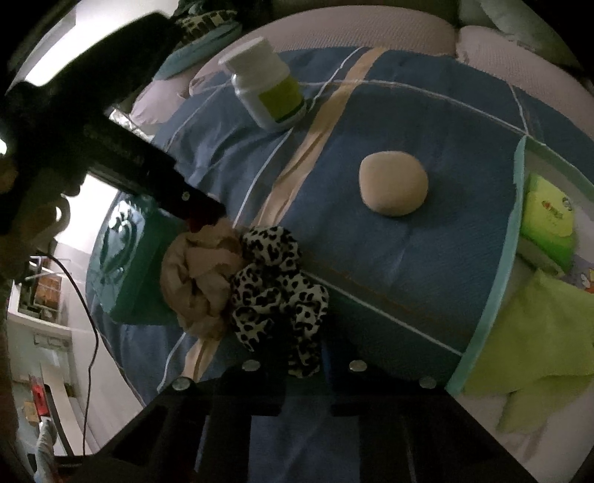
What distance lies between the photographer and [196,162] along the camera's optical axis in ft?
0.782

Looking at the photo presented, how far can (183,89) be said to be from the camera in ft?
1.870

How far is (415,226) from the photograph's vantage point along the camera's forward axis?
0.438 ft

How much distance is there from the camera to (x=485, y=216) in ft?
0.379

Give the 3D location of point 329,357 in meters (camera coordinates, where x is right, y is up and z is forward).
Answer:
(0.011, -0.038, 0.084)

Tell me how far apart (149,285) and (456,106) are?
11.54 inches

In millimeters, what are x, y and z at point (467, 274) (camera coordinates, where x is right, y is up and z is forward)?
(102, -7, 113)

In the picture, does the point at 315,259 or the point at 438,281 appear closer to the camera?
the point at 438,281

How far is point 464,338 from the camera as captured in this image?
10.3 centimetres

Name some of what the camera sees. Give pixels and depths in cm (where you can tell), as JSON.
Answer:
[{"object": "teal box", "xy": [126, 253], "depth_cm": 10.7}, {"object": "blue bedspread", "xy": [390, 260], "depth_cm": 13.4}, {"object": "teal-rimmed basket", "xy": [512, 230]}, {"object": "green label", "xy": [280, 100], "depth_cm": 17.5}, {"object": "spotted scrunchie", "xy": [278, 282], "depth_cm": 13.5}, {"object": "beige cloth", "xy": [200, 275], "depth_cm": 12.1}]

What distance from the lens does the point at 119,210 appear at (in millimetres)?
128

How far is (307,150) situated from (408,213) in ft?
0.341

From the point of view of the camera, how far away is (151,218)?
0.373 feet

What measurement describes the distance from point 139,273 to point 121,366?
0.185m

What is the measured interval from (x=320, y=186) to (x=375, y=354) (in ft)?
0.406

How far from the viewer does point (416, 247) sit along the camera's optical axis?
0.130 m

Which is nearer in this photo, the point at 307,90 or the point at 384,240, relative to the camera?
the point at 384,240

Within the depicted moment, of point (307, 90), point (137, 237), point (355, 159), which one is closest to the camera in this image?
point (137, 237)
